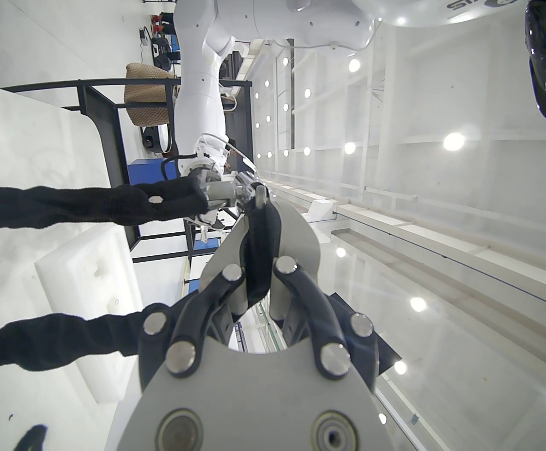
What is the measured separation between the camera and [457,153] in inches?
129.62

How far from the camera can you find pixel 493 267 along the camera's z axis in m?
2.681

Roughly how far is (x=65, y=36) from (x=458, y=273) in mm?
5092

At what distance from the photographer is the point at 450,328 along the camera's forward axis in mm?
2933

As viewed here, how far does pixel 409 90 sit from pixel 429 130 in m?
0.865

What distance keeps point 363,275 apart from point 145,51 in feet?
16.971

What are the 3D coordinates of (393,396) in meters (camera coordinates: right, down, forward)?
(1.855, 2.649, 2.925)

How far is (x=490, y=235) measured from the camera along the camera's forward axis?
3092mm

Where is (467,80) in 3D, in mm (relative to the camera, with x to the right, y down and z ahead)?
(3100, -2204, 2926)

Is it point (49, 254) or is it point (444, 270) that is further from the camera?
point (444, 270)

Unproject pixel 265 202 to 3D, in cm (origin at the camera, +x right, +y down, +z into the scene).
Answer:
(-0.3, -1.0, 11.9)

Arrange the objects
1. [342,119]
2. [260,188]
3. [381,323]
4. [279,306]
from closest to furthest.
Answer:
[279,306] < [260,188] < [381,323] < [342,119]

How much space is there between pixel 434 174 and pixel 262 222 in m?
4.682

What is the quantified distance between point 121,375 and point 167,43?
11.734 ft

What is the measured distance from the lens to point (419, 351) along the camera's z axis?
3168mm

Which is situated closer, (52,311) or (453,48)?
(52,311)

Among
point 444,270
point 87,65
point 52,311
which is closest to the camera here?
point 52,311

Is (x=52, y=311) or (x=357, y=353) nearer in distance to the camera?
(x=357, y=353)

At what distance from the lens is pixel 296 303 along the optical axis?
7.7cm

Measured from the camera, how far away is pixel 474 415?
233.5cm

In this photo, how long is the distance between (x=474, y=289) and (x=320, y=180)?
389.8cm

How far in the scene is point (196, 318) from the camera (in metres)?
0.067

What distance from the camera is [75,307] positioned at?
0.988 ft
